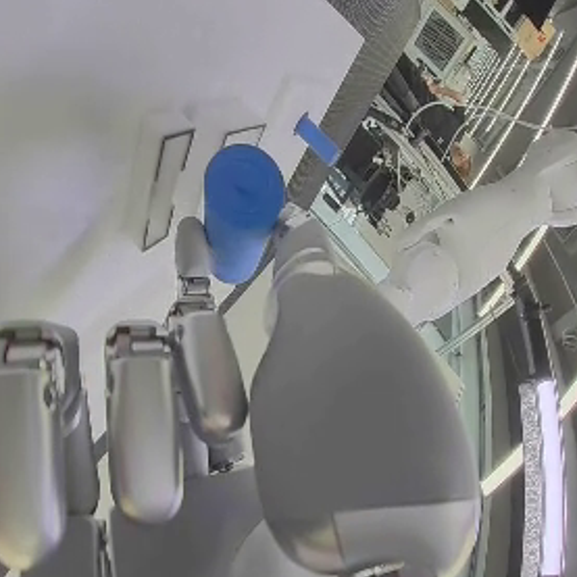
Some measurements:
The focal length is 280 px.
**Question:** what's the real distance the spot at [96, 282] to the spot at [155, 113]
Options: 30 mm | 74 mm | 47 mm | 19 mm
**Answer:** 74 mm

**Question:** Less than 400 mm from the camera: is that where the spot at [363, 34] is?
Options: No | Yes
**Answer:** Yes

**Question:** Of the spot at [253, 42] and the spot at [61, 192], which sits deeper in the scene?
Options: the spot at [253, 42] | the spot at [61, 192]
**Answer:** the spot at [253, 42]

**Question:** What's the depth to the spot at [194, 121]?
Options: 209 mm | 107 mm
**Answer:** 107 mm

**Question:** Which is closer: the spot at [103, 178], the spot at [96, 282]?
Options: the spot at [103, 178] | the spot at [96, 282]
**Answer:** the spot at [103, 178]

**Question:** distance from camera to the spot at [155, 113]?
Options: 47 mm | 94 mm | 190 mm | 23 mm
**Answer:** 94 mm

**Question:** dist the spot at [194, 121] to the spot at [363, 34]?
Options: 242 mm | 405 mm
**Answer:** 242 mm

